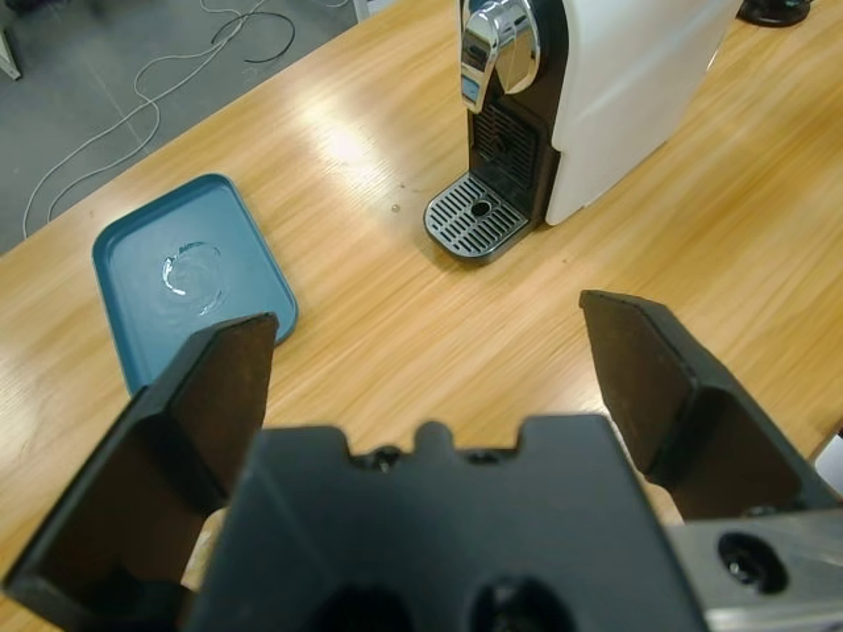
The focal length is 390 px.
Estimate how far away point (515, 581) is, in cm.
4.1
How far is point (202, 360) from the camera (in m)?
0.084
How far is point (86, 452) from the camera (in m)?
0.349
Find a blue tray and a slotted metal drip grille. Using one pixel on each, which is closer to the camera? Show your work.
Blue tray: at (186, 263), depth ≈ 41.2 cm
Slotted metal drip grille: at (472, 236), depth ≈ 36.0 cm
Comparison: 36.0 < 41.2
Closer: slotted metal drip grille
